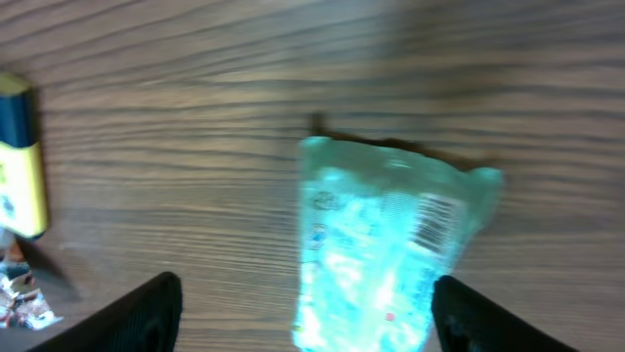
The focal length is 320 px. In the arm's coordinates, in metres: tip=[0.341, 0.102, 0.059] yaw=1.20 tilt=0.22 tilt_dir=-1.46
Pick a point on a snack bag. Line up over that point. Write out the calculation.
Snack bag: pixel (395, 209)
Going straight down, the gripper lands at: (331, 199)
Offset right in the image: about 0.027 m
Offset up in the image: about -0.001 m
Image right, in the arm's axes = (cos(yaw), sin(yaw)) = (cos(1.20), sin(1.20)) = (0.362, 0.932)
Image up, in the arm's axes = (-sin(yaw), cos(yaw)) = (-0.932, 0.362)
Move = offset right * image right + offset up * image up = 0.027 * (0.362, 0.932) + (-0.001) * (-0.932, 0.362) = (0.011, 0.025) m
Target = tip + move = (0.341, 0.102) + (0.011, 0.025) = (0.352, 0.127) m
Length of the move = sqrt(0.011^2 + 0.025^2) = 0.027 m
Already lined up (within 0.02 m)? 0.027 >= 0.02, so no
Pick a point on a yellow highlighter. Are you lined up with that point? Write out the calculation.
Yellow highlighter: pixel (22, 192)
Going straight down, the gripper lands at: (331, 199)
Offset right in the image: about -0.188 m
Offset up in the image: about -0.028 m (measured in the arm's xy plane; from this camera angle, the point appears above the landing spot)
Image right, in the arm's axes = (cos(yaw), sin(yaw)) = (cos(1.20), sin(1.20)) = (0.362, 0.932)
Image up, in the arm's axes = (-sin(yaw), cos(yaw)) = (-0.932, 0.362)
Move = offset right * image right + offset up * image up = -0.188 * (0.362, 0.932) + (-0.028) * (-0.932, 0.362) = (-0.042, -0.185) m
Target = tip + move = (0.341, 0.102) + (-0.042, -0.185) = (0.299, -0.083) m
Length of the move = sqrt((-0.042)^2 + (-0.185)^2) = 0.190 m
Lined up (within 0.02 m)? 0.190 >= 0.02, so no
